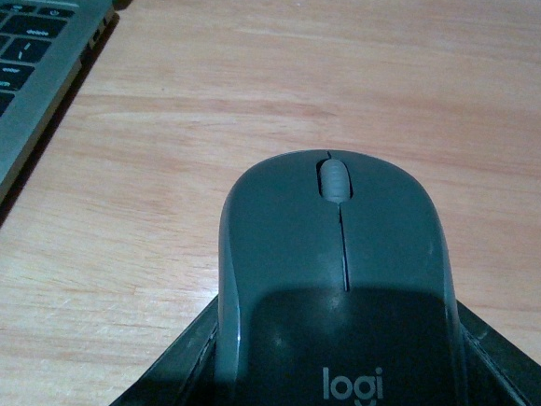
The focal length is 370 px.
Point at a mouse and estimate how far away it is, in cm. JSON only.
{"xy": [340, 334], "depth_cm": 7.2}
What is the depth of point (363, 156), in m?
0.103
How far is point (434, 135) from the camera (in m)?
0.172
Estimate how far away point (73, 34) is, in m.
0.176
